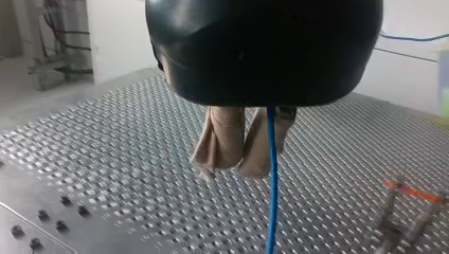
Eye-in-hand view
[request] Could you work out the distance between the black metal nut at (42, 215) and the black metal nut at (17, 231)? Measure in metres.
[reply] 0.029 meters
